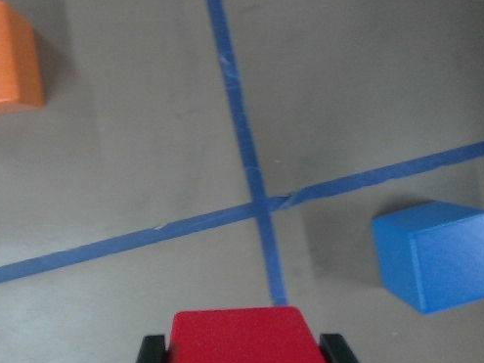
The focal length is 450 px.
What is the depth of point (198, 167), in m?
0.280
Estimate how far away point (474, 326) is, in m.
0.309
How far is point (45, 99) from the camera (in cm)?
26.7
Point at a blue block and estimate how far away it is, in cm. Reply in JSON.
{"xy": [435, 248], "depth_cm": 24.6}
